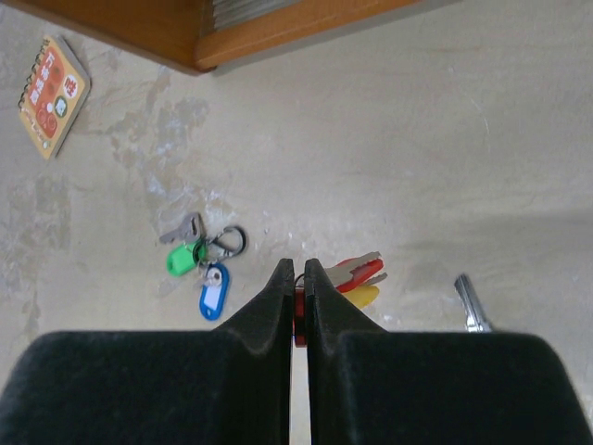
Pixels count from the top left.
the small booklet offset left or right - 10.1 inches left.
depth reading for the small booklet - 14.7 inches.
